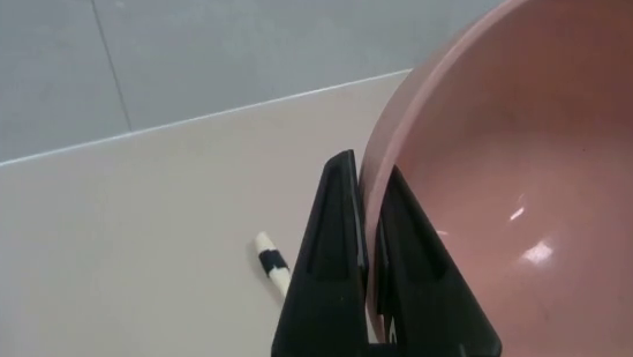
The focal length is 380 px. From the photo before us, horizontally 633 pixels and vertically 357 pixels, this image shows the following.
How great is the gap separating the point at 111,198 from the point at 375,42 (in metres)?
0.55

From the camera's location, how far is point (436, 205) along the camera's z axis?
0.14m

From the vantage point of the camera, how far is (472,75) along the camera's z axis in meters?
0.12

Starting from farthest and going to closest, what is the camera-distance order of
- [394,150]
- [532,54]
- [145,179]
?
1. [145,179]
2. [532,54]
3. [394,150]

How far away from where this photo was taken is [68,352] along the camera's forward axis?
324 millimetres

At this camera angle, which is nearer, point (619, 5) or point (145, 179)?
point (619, 5)

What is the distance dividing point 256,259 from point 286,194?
11.9cm

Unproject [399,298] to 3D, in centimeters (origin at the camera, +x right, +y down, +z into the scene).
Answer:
(1.6, 2.3, 7.2)

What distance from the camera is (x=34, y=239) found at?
1.388ft

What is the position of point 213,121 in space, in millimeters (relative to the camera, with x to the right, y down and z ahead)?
(-169, -93, 634)

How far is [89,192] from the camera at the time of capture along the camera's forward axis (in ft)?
1.61

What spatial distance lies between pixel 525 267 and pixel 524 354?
3.3 centimetres

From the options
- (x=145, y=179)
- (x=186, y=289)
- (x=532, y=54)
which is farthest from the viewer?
(x=145, y=179)

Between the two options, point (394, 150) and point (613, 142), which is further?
point (613, 142)

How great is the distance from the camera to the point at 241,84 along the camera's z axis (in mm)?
644

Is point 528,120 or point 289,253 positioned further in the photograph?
point 289,253

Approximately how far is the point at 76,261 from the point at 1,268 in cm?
6.6

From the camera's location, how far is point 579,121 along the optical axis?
0.464ft

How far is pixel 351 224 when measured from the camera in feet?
0.29

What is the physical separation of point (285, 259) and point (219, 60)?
1.129ft

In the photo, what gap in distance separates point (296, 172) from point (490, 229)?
42.1 cm

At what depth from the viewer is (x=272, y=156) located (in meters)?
0.58

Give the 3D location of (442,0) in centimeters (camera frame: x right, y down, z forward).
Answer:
(26.5, -37.4, 78.8)
